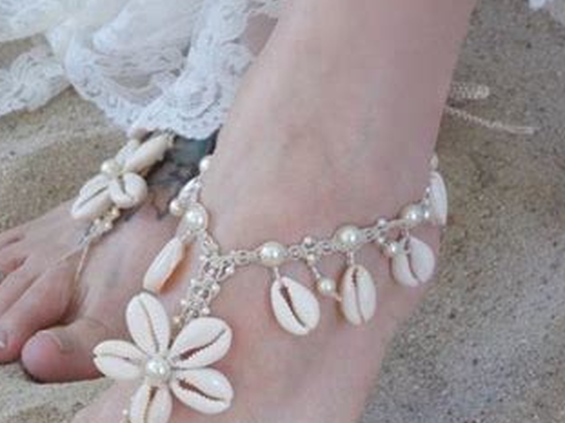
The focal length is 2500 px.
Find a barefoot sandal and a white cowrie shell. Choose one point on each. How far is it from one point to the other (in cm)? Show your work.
Barefoot sandal: at (209, 338), depth ≈ 86.7 cm
White cowrie shell: at (204, 391), depth ≈ 86.6 cm
Difference in the image plane ≈ 1.8 cm
Depth difference = 86.7 - 86.6 = 0.1 cm
Total distance = sqrt(difference in the image plane^2 + depth difference^2) = sqrt(1.8^2 + 0.1^2) = 1.8 cm
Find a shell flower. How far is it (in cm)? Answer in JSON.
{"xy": [168, 363], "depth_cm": 86.7}
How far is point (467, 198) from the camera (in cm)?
108.4
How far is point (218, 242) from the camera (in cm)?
88.6
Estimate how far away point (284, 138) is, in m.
0.890
